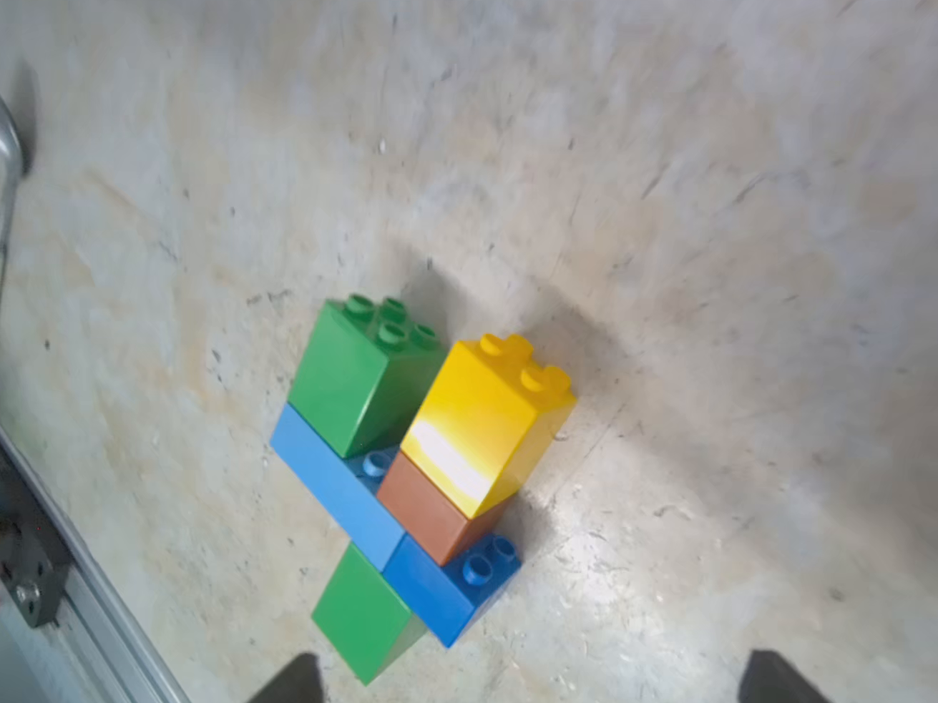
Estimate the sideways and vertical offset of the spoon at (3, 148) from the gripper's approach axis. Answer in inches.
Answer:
Left 12.5 in, up 3.1 in
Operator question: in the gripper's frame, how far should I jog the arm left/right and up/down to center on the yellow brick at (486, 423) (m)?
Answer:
Left 0.014 m, up 0.029 m
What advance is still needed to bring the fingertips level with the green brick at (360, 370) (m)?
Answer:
0.057 m
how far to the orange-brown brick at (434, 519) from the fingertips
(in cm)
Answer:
4.5 cm
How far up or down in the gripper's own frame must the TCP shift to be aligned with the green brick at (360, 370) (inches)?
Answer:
Up 1.3 in
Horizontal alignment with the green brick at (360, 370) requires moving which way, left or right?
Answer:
Left
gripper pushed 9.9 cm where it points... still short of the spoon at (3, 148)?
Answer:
Yes
